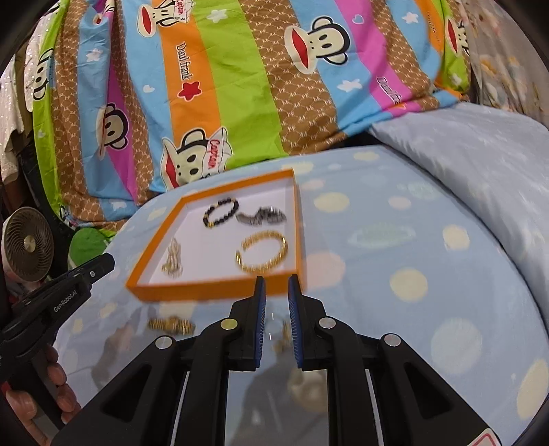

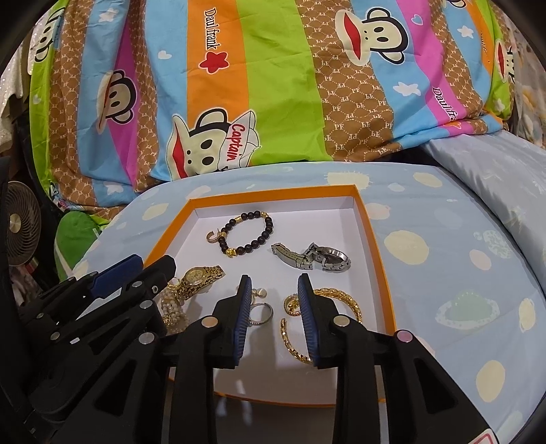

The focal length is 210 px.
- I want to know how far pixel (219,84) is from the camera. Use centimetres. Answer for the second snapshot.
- The distance from the camera to pixel (219,84) is 36.4 cm.
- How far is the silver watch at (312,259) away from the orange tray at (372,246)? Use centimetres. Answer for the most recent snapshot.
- Taking depth into account, the silver watch at (312,259) and the orange tray at (372,246) are 5.2 cm apart.
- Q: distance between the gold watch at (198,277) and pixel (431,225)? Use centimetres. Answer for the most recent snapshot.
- The straight-line distance between the gold watch at (198,277) and pixel (431,225) is 24.7 cm.
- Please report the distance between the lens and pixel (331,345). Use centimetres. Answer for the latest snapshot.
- From the lens, pixel (331,345) is about 6.6 cm away.
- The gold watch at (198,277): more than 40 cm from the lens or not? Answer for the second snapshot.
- no
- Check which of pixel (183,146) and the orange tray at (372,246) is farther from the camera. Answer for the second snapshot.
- Checking pixel (183,146) against the orange tray at (372,246), the farther from the camera turns out to be pixel (183,146).
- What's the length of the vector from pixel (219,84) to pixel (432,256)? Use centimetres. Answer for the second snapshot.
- The estimated distance from pixel (432,256) to pixel (219,84) is 47.4 cm.
